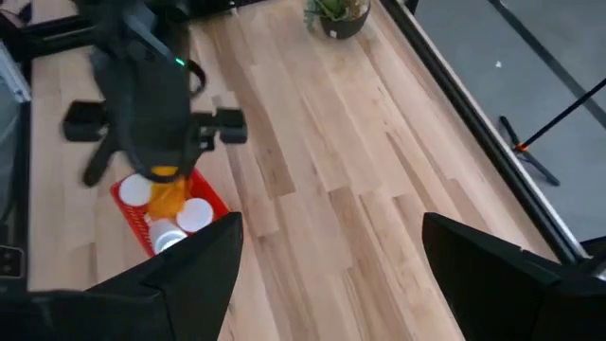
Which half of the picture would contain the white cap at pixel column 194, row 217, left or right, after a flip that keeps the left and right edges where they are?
left

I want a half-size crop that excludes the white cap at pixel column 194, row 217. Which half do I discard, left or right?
left

